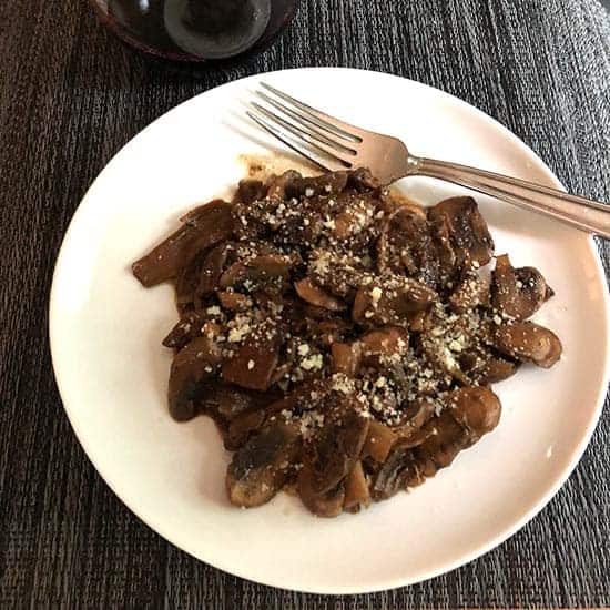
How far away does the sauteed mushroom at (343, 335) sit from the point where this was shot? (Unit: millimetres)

412 mm

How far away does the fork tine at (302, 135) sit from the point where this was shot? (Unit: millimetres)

464 mm

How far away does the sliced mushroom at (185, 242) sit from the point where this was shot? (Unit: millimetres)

434 mm

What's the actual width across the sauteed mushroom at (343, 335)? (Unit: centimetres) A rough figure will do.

16 cm

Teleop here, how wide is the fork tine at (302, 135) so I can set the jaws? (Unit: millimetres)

4 mm

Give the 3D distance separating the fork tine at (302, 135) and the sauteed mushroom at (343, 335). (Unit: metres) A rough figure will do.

0.10 m

